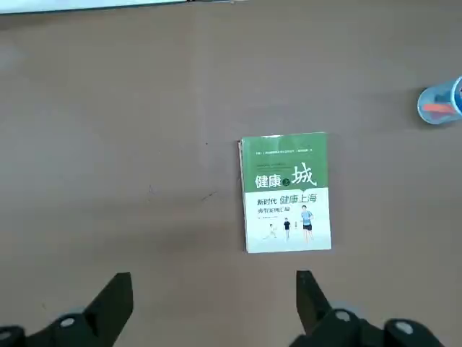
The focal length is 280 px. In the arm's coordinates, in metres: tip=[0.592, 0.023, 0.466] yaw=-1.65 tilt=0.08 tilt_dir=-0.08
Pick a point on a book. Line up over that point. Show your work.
Book: at (283, 166)
Where the gripper would land: (229, 193)
Error right in the picture ≈ 0.111 m
Error up in the picture ≈ 0.057 m
Picture right, in the arm's axes = (cos(yaw), sin(yaw)) = (cos(-1.65), sin(-1.65)) = (-0.079, -0.997)
Picture up, in the arm's axes = (-sin(yaw), cos(yaw)) = (0.997, -0.079)
Move = error right · picture right + error up · picture up = 0.111 · (-0.079, -0.997) + 0.057 · (0.997, -0.079) = (0.048, -0.115) m
Goal = tip + move = (0.592, 0.023) + (0.048, -0.115) = (0.640, -0.092) m
Distance to move = √(0.048² + (-0.115)²) = 0.125 m
Lined up before moving (within 0.02 m)? 0.125 ≥ 0.02, so no
